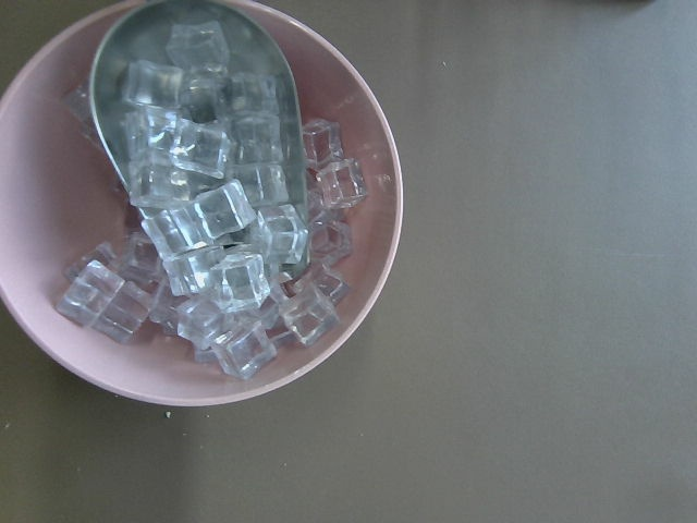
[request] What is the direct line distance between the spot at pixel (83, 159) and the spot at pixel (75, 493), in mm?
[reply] approx. 211 millimeters
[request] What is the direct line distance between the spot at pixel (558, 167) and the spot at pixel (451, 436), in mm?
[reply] approx. 209 millimeters
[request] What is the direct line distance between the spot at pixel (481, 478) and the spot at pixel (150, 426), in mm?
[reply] approx. 230 millimeters
